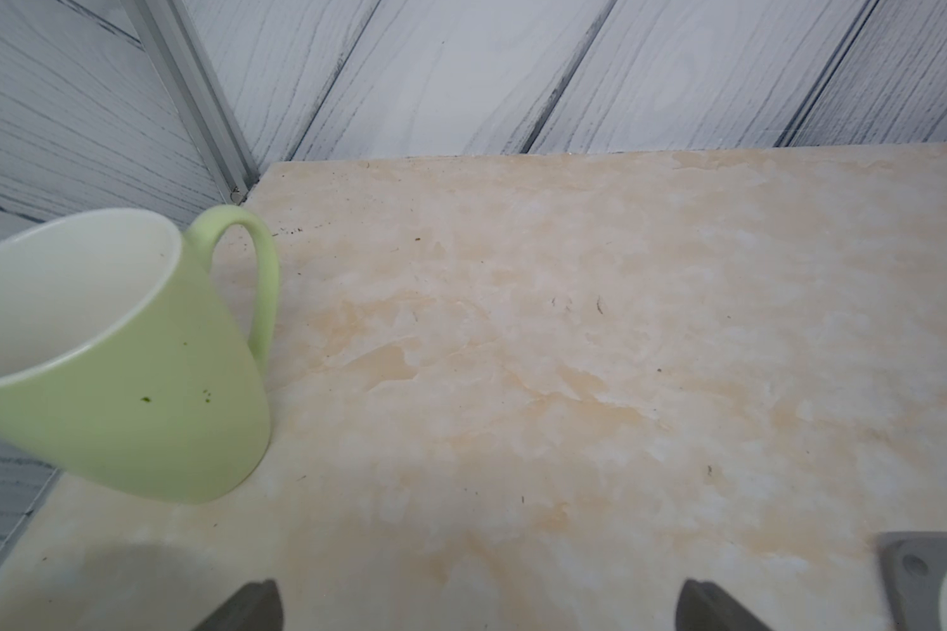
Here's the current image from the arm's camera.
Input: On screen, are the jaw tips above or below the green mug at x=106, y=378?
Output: The jaw tips appear below the green mug at x=106, y=378 in the picture.
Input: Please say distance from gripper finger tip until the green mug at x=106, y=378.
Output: 4.4 inches away.
